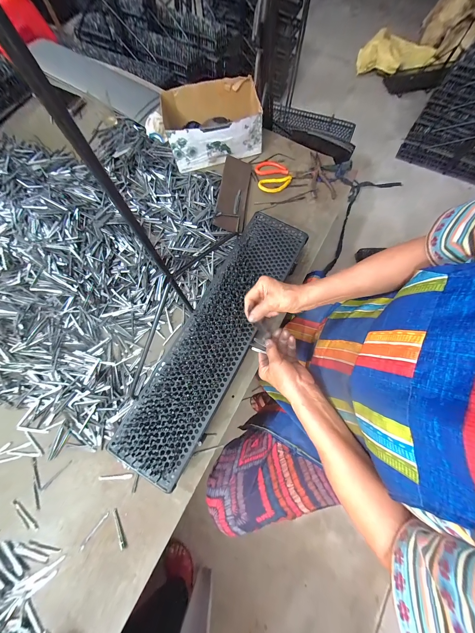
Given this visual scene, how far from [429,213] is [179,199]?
1.376m

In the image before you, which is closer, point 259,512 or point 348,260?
point 259,512

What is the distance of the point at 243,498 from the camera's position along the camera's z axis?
1.231 feet

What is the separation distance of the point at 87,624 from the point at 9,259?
2.627 feet

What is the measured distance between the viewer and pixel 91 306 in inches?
20.61

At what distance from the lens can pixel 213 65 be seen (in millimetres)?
1048

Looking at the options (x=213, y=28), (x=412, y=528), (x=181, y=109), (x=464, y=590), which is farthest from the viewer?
(x=213, y=28)

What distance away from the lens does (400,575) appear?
0.224 meters

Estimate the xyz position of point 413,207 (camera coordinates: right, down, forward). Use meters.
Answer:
(1.009, -0.622, 1.195)

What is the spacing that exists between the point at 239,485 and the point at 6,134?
131.1 cm

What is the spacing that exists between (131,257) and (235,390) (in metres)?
0.454

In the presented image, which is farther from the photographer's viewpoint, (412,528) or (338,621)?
(338,621)

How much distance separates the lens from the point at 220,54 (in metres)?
1.057

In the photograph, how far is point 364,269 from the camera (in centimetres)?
34.4

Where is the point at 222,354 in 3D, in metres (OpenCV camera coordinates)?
(-0.031, 0.079, 0.433)

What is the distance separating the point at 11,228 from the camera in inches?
23.76

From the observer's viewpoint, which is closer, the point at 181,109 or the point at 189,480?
the point at 189,480

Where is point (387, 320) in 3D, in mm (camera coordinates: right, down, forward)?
(197, 5, 274)

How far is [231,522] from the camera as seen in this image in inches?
14.67

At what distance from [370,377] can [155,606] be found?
91.3 centimetres

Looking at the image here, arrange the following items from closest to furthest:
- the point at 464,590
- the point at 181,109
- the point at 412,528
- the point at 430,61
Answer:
the point at 464,590
the point at 412,528
the point at 181,109
the point at 430,61

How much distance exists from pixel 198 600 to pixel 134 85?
183.8cm

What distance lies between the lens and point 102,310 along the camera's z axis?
0.522 metres
